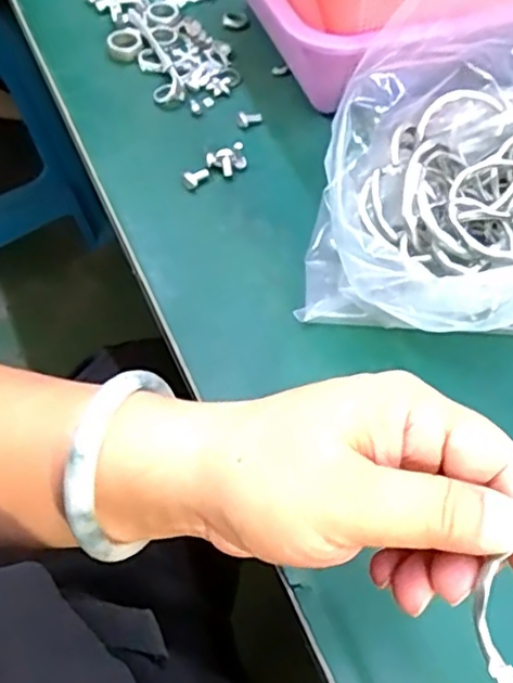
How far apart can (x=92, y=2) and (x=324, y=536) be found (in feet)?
1.702

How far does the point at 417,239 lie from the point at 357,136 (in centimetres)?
6.2

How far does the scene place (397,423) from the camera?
0.666 feet

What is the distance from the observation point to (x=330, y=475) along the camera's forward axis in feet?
0.633

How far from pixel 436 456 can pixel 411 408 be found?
0.017 meters

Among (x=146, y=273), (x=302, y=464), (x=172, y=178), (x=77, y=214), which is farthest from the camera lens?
(x=77, y=214)

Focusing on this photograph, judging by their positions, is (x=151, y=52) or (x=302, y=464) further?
(x=151, y=52)

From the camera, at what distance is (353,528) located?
7.48 inches

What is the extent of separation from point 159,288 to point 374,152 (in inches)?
5.99

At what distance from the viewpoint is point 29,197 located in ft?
3.903

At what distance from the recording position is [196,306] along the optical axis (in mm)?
406

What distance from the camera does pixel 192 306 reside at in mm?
406

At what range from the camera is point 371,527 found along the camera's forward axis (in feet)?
0.622

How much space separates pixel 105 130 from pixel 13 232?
79.0cm

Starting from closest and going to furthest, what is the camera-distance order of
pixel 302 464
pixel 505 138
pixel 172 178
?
1. pixel 302 464
2. pixel 505 138
3. pixel 172 178

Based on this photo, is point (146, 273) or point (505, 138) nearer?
point (505, 138)

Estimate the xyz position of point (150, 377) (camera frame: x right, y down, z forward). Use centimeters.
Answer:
(-3.9, 1.4, 25.6)

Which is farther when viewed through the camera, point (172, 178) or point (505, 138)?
point (172, 178)

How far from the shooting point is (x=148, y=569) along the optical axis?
0.438 m

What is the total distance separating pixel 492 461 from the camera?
201mm

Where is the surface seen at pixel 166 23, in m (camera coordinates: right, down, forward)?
(-0.071, -0.255, 0.550)

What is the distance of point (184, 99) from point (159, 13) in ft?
0.343

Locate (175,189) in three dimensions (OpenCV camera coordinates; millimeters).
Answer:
(-53, -102, 458)
